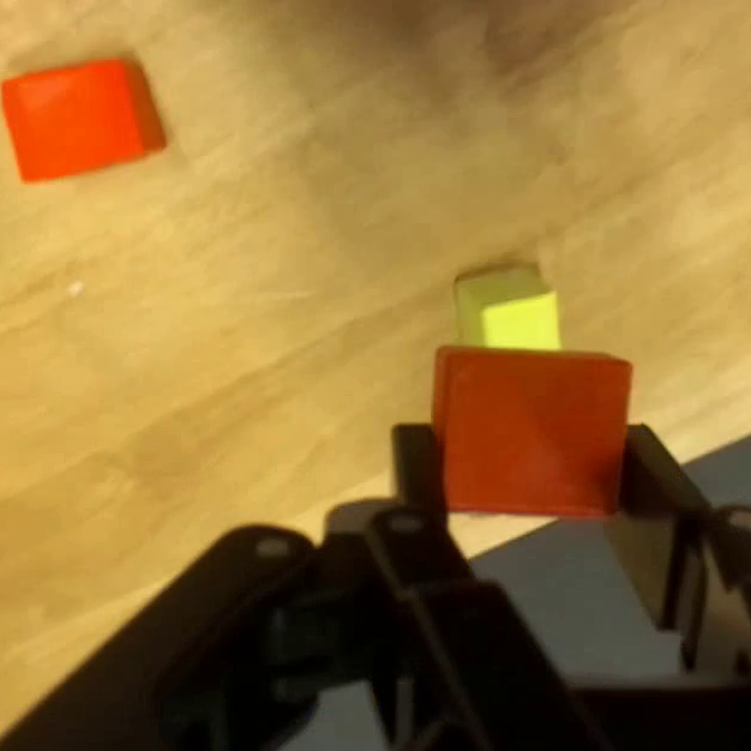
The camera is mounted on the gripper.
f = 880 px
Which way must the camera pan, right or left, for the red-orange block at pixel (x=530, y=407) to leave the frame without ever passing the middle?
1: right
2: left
2
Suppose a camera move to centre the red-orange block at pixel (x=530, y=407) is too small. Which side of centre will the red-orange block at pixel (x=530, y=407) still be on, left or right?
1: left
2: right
2
